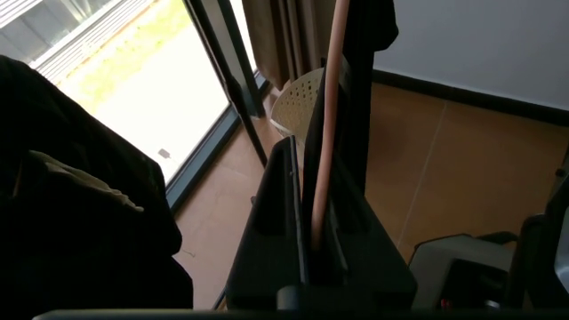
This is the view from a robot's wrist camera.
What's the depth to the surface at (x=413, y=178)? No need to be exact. 130cm.
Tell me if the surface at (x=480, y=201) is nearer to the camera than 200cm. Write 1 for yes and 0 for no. 1
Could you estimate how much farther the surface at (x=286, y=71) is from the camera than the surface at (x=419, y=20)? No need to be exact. 40cm.
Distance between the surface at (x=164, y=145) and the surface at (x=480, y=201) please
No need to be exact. 150cm.
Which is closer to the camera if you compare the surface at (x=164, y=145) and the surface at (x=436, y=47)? The surface at (x=436, y=47).
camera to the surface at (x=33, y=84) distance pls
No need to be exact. 37cm.
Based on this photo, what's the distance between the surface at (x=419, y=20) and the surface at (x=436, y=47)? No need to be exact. 15cm.
